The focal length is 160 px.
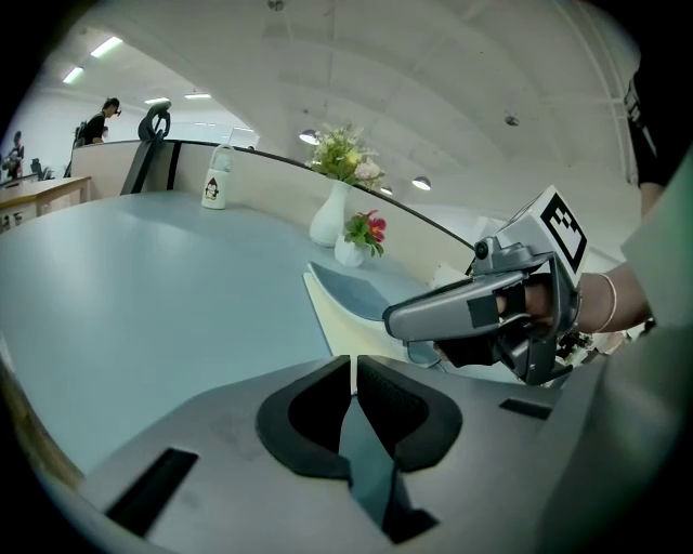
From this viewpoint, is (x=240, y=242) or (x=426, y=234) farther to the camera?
(x=426, y=234)

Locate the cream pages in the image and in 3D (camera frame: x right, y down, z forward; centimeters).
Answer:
(347, 315), at (-0.4, 5.2, 21.2)

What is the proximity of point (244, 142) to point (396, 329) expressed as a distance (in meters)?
5.510

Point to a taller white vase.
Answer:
[331,216]

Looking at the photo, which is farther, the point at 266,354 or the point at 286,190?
the point at 286,190

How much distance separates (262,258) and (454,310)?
0.977 ft

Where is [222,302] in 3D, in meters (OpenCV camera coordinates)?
(-0.141, 0.029, 0.154)

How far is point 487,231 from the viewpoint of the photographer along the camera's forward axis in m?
3.257

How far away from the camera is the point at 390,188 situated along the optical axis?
4822mm

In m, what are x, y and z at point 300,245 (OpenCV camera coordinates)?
(-0.131, -0.083, 0.421)

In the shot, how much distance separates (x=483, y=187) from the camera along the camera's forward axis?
301.6 cm

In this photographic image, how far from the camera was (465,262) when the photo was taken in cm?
90.3

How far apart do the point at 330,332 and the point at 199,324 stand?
0.135 m

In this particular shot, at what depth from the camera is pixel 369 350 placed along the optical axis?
167 millimetres

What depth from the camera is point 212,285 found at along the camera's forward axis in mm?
167

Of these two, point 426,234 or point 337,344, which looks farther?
point 426,234

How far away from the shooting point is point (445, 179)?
3750 mm

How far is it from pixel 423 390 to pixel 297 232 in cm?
55.3

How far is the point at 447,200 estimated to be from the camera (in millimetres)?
3840

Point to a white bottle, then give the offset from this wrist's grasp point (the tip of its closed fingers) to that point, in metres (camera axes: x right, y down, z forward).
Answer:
(217, 180), offset (-0.422, -0.354, 0.273)
